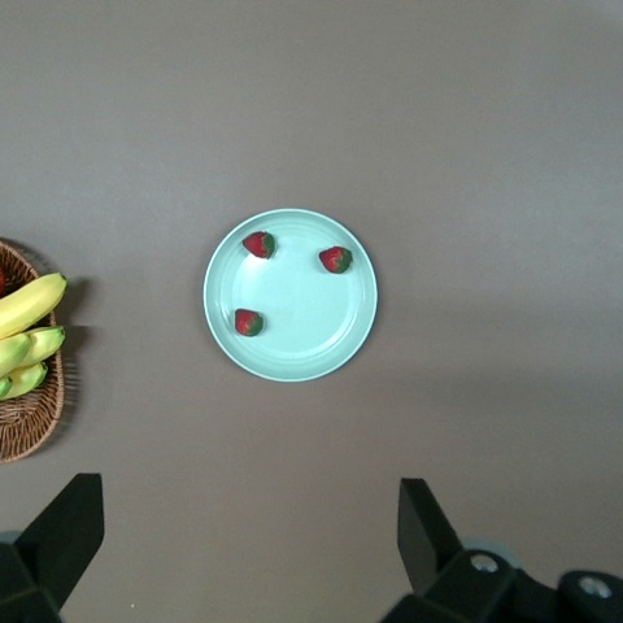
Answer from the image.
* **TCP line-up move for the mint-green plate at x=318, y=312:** Right 2 inches, then up 1 inch.
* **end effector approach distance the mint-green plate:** 17 inches.
